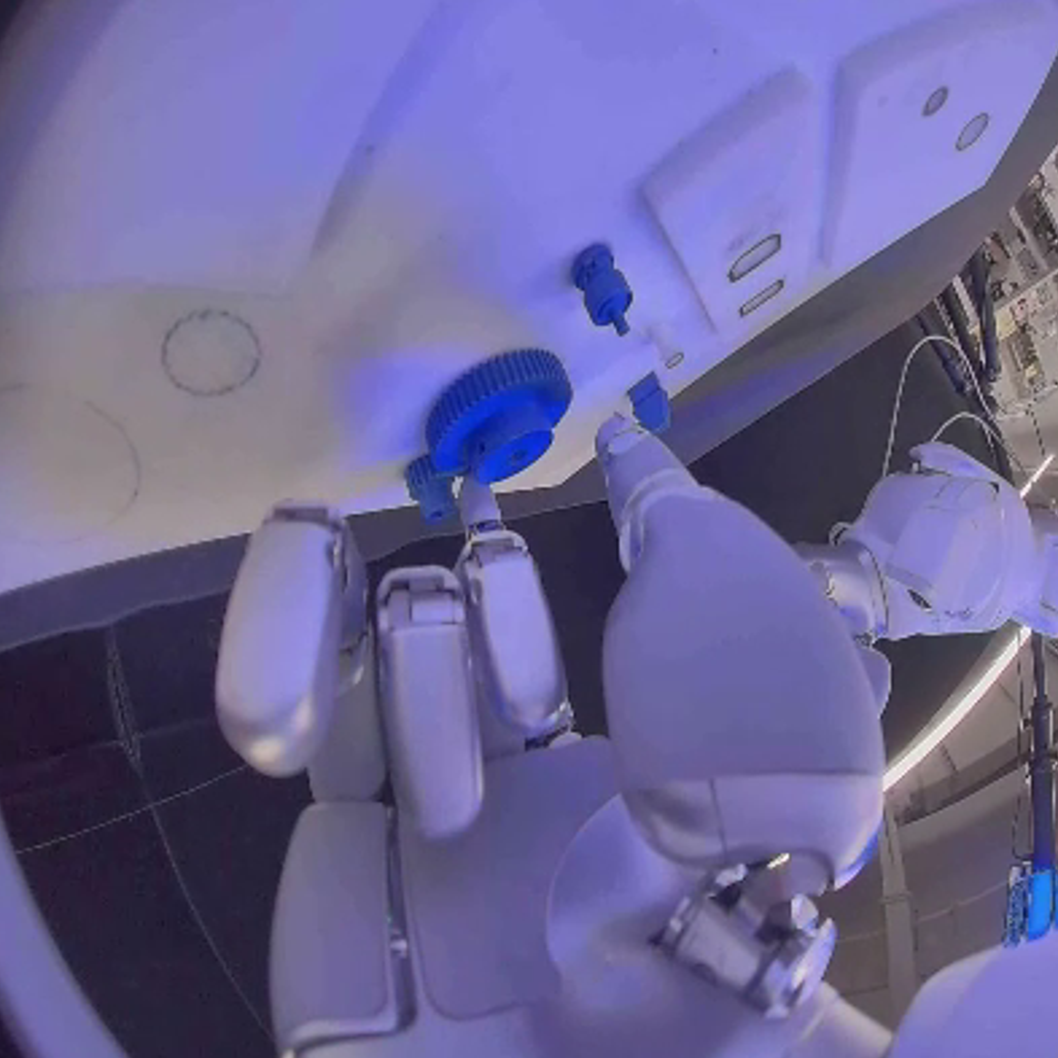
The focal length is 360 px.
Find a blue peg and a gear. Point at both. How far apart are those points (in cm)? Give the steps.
Blue peg: at (601, 289), depth ~ 9.6 cm
Gear: at (499, 410), depth ~ 12.5 cm
Difference in the image plane ~ 4.1 cm
Depth difference = 12.5 - 9.6 = 2.9 cm
Total distance = sqrt(difference in the image plane**2 + depth difference**2) = sqrt(4.1**2 + 2.9**2) = 5.0 cm
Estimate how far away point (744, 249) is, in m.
0.11
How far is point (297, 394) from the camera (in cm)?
7.9
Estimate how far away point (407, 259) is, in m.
0.07
